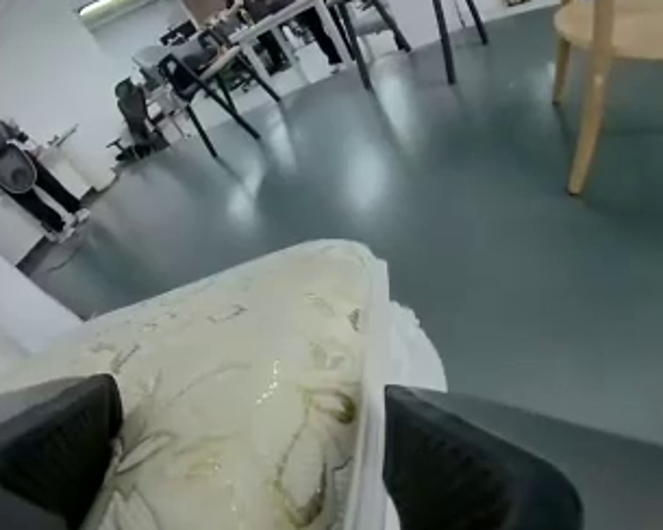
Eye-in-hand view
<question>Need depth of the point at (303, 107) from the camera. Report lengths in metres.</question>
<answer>1.596 m</answer>
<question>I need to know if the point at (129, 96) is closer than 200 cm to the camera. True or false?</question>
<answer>false</answer>
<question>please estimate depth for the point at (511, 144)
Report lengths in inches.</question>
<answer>30.3 in</answer>
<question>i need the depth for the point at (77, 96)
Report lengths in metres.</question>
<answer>2.661 m</answer>
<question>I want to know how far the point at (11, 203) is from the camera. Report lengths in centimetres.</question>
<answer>210.2 cm</answer>
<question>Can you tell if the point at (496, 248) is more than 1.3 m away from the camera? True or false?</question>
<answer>false</answer>
